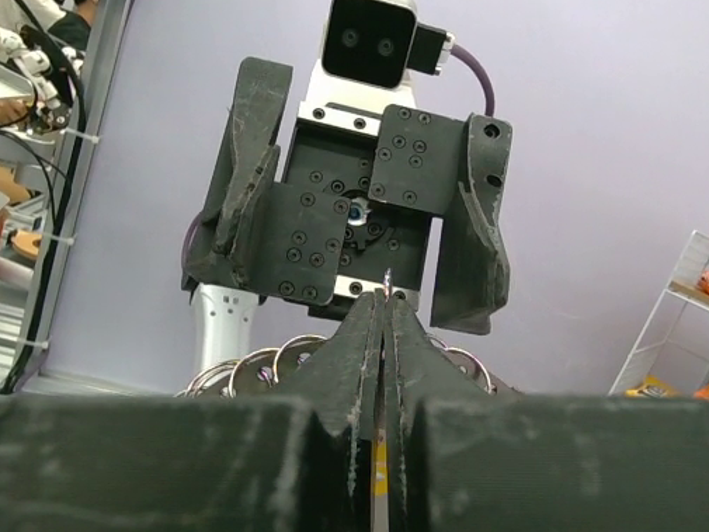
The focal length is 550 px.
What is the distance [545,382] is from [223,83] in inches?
25.15

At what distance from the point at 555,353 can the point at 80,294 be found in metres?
0.679

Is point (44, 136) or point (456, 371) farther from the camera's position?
point (44, 136)

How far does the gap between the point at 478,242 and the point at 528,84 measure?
60.6cm

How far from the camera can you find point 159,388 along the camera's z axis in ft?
2.559

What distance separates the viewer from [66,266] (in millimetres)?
717

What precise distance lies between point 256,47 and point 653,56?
532mm

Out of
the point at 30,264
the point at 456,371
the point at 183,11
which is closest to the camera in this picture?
the point at 456,371

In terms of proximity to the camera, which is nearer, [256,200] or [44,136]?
[256,200]

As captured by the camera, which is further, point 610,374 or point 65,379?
point 610,374

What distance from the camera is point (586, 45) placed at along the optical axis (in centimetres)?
70.1

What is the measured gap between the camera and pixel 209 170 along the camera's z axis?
70.0 centimetres

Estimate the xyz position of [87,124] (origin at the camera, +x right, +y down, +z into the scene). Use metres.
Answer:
(-0.311, -0.166, 0.655)

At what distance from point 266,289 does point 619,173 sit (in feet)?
2.251

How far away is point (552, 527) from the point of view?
0.030 m

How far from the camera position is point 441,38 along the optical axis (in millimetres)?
272

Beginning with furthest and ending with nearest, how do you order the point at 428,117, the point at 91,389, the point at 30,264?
the point at 30,264, the point at 91,389, the point at 428,117

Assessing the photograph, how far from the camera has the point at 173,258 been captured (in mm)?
728

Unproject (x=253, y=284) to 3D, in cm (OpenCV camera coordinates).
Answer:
(-4.2, 0.7, 23.4)

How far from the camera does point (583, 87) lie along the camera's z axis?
71.8 centimetres

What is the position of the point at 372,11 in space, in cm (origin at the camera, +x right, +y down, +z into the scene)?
(0.8, -11.7, 24.8)

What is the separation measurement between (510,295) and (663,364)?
297 millimetres

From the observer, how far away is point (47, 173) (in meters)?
0.652
